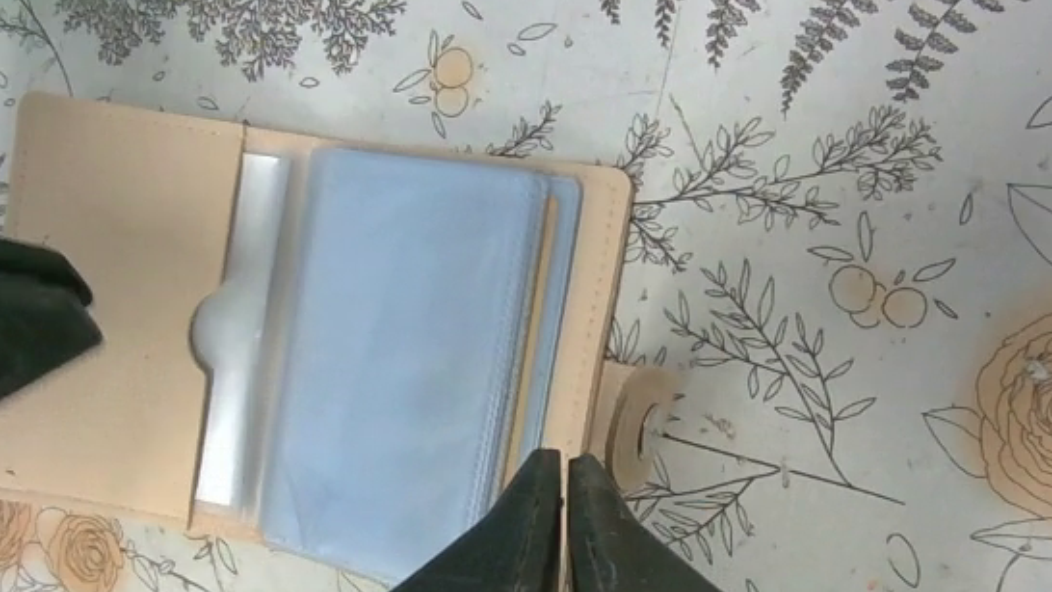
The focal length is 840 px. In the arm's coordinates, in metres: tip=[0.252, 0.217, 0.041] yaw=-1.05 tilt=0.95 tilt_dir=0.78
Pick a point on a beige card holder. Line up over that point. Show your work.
Beige card holder: pixel (124, 172)
Spot straight below the gripper: (622, 458)
Error right in the picture ≈ -0.123 m
Error up in the picture ≈ 0.072 m
Picture right, in the arm's axes = (cos(yaw), sin(yaw)) = (cos(-1.05), sin(-1.05)) = (0.498, -0.867)
Picture up, in the arm's axes = (-sin(yaw), cos(yaw)) = (0.867, 0.498)
Move = error right · picture right + error up · picture up = -0.123 · (0.498, -0.867) + 0.072 · (0.867, 0.498) = (0.001, 0.142) m
Goal = tip + move = (0.252, 0.217) + (0.001, 0.142) = (0.253, 0.359) m
Distance to move = √(0.001² + 0.142²) = 0.142 m
Lined up to begin with (within 0.02 m)? 0.142 ≥ 0.02, so no
